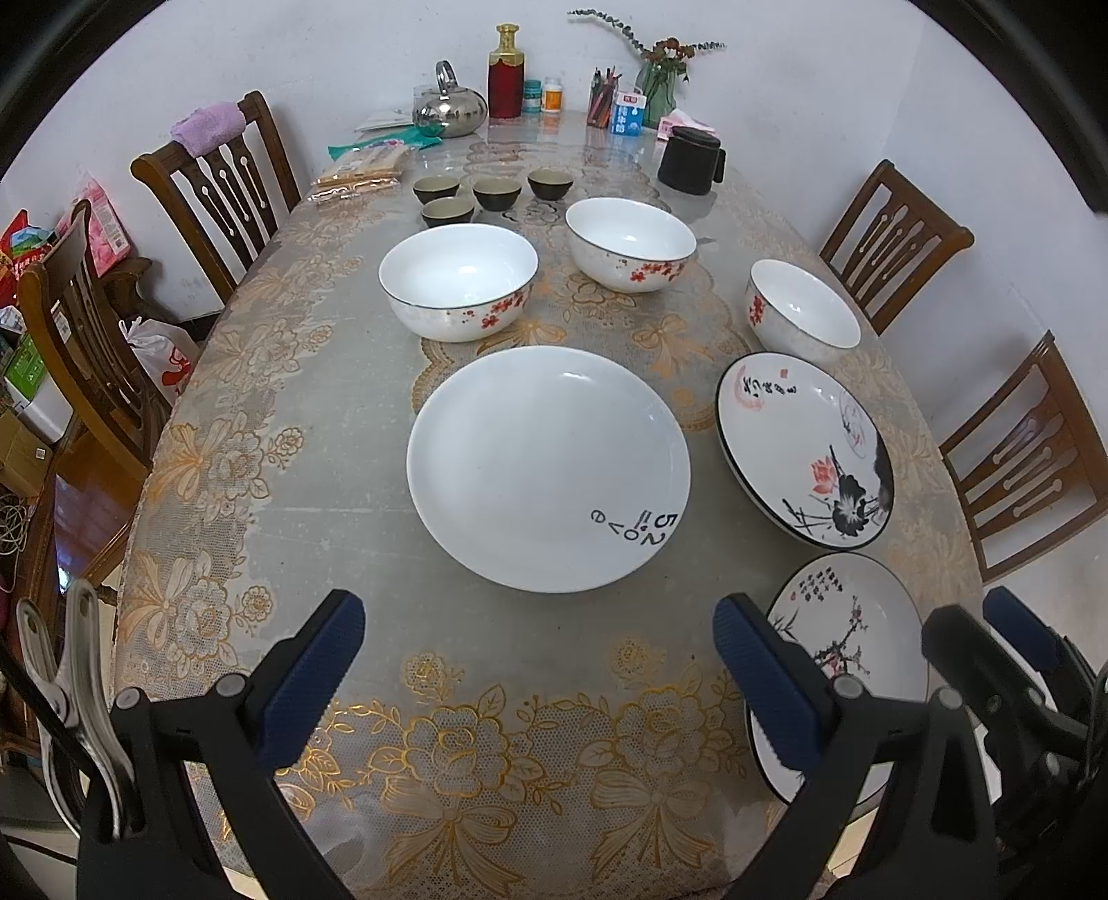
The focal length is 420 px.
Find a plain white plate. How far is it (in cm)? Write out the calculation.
Location: (548, 471)
Edges: (406, 470), (690, 470)
Size in the image = 690 − 406 = 284 px
Actual size ≈ 17.6 cm
Depth = focal length × actual size / size in the image = 420 × 17.6 / 284 = 26.0 cm
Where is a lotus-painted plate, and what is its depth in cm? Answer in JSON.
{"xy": [804, 451], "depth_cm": 29.8}
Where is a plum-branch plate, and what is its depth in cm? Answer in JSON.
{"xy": [852, 665], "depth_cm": 21.3}
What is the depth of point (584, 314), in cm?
36.5
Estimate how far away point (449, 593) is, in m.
0.241
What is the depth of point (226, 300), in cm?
71.5
